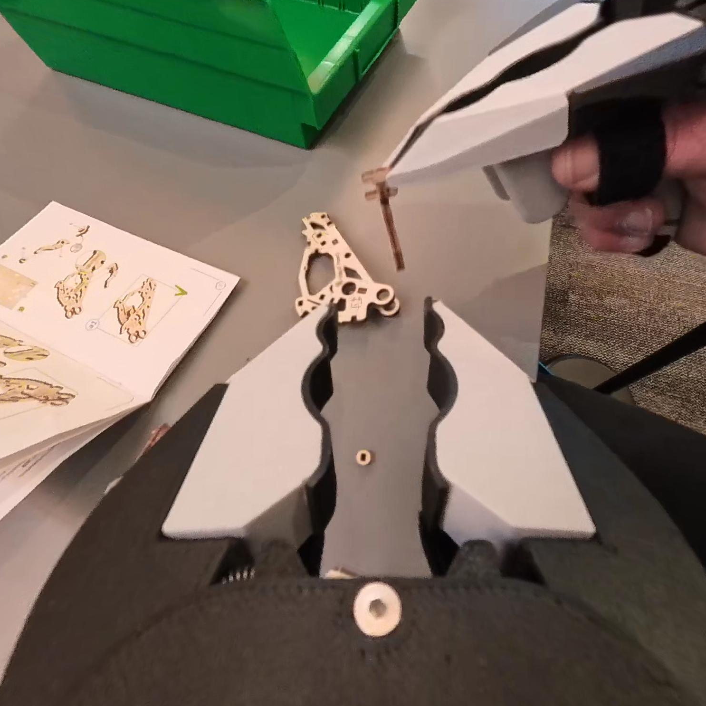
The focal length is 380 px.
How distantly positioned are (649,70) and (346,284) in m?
0.16

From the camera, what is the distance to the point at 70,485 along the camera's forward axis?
0.21 m

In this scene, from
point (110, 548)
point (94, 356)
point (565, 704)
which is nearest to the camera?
point (565, 704)

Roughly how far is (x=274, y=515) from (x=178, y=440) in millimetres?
28

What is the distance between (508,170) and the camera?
0.14 metres

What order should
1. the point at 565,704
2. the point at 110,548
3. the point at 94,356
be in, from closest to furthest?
the point at 565,704 < the point at 110,548 < the point at 94,356

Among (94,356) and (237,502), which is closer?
(237,502)

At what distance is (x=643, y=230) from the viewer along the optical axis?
166 mm

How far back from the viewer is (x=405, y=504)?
7.61 inches

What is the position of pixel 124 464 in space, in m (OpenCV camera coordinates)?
(-0.119, 0.058, 0.213)

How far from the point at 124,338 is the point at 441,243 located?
20.5 cm

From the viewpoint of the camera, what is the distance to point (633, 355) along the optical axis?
906 millimetres

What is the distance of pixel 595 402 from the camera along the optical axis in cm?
27.3

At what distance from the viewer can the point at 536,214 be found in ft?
0.52

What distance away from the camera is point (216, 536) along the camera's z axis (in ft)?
0.21

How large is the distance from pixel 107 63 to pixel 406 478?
382mm

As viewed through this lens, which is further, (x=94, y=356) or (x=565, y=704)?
(x=94, y=356)

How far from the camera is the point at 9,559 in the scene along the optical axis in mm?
199

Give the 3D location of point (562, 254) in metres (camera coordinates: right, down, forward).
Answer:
(0.598, -0.282, 1.035)

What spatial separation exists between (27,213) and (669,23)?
37.5 centimetres

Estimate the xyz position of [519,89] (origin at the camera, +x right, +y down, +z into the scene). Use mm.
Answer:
(56, -89, 122)

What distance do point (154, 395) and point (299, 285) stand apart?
103 millimetres
